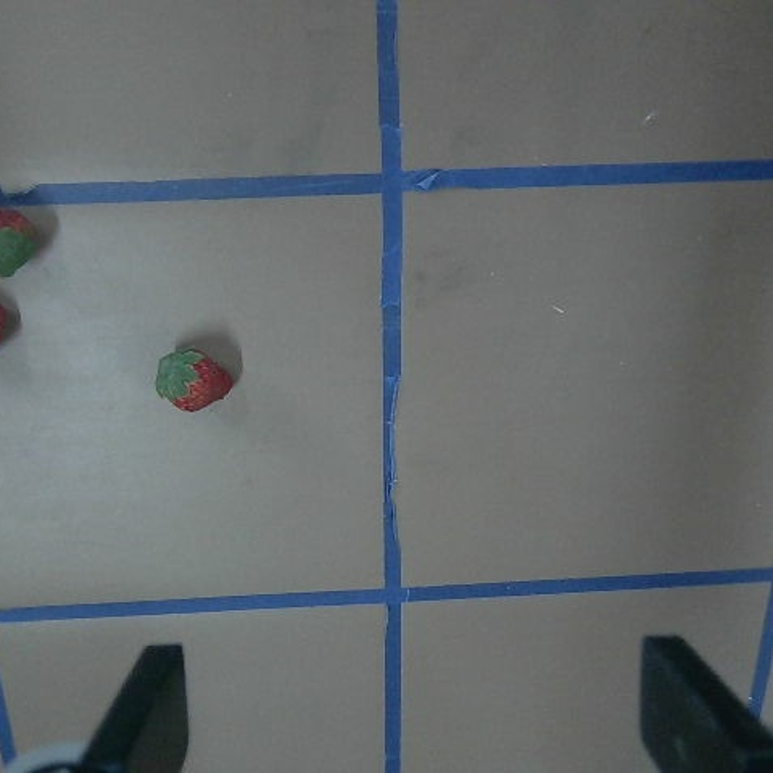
Operator: Tell me the gap between the fingertips and the strawberry located at column 194, row 382. Answer in cm. Format: JSON
Robot: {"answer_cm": 22.9}
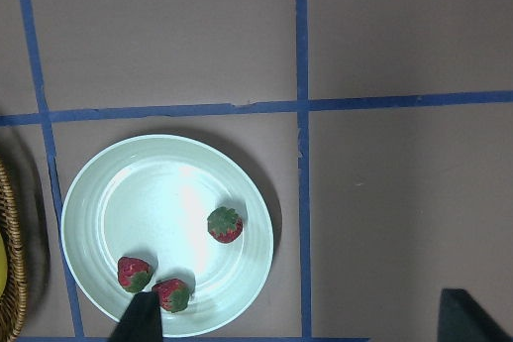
Operator: Tell me the gap between the fingertips and the plate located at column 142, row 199. Answer in cm. Format: JSON
Robot: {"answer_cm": 30.3}
